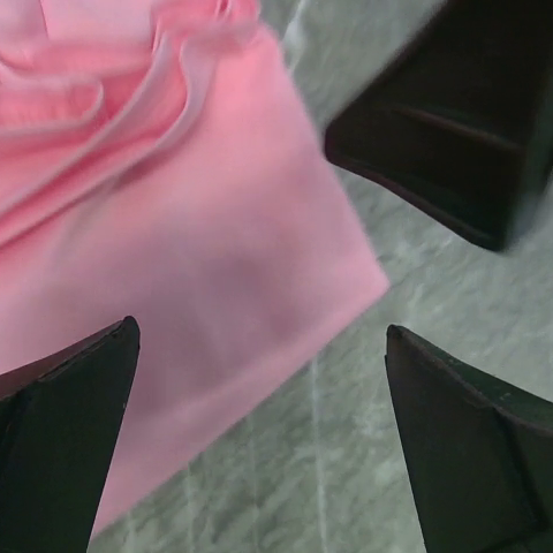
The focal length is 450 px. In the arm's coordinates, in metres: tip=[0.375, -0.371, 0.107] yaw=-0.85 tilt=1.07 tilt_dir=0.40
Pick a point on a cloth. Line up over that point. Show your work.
Cloth: at (116, 160)
Spot straight below the gripper: (192, 330)
Error right in the image: about -0.038 m
Error up in the image: about 0.072 m
Image right, in the arm's axes = (cos(yaw), sin(yaw)) = (cos(-0.85), sin(-0.85)) = (0.660, -0.751)
Image up, in the arm's axes = (-sin(yaw), cos(yaw)) = (0.751, 0.660)
Move = error right * image right + error up * image up = -0.038 * (0.660, -0.751) + 0.072 * (0.751, 0.660) = (0.029, 0.076) m
Target = tip + move = (0.375, -0.371) + (0.029, 0.076) = (0.404, -0.295) m
Length of the move = sqrt(0.029^2 + 0.076^2) = 0.081 m
Lined up before moving (within 0.02 m)? 0.081 >= 0.02, so no
